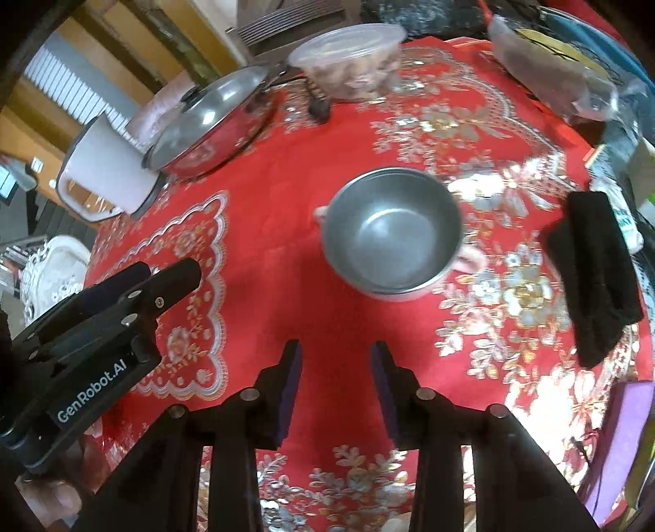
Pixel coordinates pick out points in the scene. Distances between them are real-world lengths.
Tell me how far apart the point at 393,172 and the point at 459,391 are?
0.175 metres

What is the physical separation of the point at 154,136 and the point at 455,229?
113.9 centimetres

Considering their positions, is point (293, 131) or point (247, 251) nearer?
point (247, 251)

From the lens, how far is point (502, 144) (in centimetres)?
20.1

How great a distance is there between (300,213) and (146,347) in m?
0.214

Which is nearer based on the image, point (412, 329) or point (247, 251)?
point (412, 329)

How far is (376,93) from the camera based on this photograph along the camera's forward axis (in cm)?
27.7

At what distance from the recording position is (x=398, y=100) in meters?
0.269

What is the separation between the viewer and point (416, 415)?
7.3 centimetres

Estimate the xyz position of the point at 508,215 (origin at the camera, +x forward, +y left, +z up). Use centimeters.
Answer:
(18.2, -15.7, 5.9)

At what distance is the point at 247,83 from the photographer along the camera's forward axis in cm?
31.3

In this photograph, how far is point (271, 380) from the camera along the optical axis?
0.298ft

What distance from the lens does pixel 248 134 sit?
31.8cm

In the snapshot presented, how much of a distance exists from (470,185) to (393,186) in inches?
3.18

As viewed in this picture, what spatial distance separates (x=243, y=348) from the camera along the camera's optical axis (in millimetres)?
230

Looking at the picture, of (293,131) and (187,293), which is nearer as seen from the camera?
(187,293)

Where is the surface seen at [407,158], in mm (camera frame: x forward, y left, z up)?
(234, -78, 129)

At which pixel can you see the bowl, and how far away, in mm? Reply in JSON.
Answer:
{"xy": [393, 233], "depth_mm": 206}
